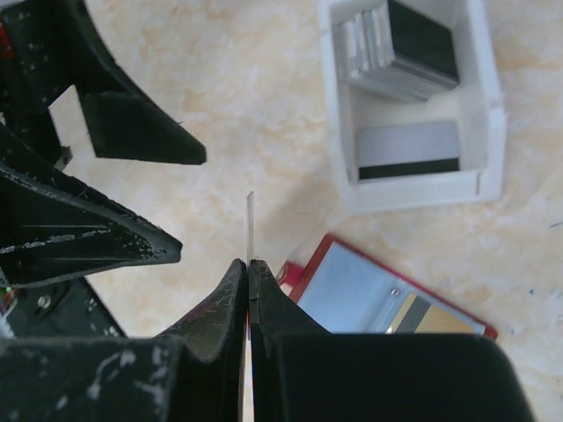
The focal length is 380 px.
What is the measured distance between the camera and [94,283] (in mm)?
436

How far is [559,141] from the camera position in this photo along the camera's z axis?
319mm

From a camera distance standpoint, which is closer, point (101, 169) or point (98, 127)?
point (98, 127)

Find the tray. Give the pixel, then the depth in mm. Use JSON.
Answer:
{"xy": [486, 114], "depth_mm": 270}

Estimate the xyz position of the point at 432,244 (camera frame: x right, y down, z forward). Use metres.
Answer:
(0.130, 0.029, 0.334)

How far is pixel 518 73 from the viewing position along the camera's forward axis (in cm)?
33.8

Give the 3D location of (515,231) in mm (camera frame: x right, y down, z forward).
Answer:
(190, 17, 317)

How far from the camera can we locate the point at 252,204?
1.285ft

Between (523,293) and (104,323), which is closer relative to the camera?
(523,293)

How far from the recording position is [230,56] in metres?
0.434

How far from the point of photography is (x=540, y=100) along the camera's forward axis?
32.9 centimetres

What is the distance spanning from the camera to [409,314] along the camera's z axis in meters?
0.321

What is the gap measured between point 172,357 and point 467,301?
33.3cm

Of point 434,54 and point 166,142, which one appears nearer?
point 166,142

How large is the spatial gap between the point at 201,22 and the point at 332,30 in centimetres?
21.3

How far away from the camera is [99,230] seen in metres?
0.167

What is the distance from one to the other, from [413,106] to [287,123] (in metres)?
0.123
